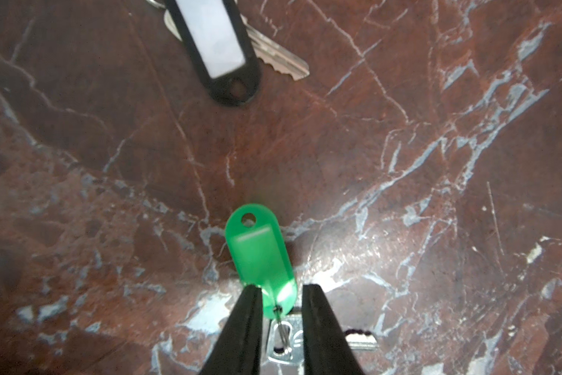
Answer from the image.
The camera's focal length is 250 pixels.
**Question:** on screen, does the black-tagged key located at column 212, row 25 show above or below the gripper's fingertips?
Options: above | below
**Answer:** above

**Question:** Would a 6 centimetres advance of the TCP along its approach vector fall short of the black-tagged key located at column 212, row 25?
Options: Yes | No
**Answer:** No

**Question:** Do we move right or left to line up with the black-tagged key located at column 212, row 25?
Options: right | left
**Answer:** left

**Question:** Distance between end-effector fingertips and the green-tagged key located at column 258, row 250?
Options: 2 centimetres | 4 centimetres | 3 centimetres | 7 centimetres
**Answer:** 2 centimetres

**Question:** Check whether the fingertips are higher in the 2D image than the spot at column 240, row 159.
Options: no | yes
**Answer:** no

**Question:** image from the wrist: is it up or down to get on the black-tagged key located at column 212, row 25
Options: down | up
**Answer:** up

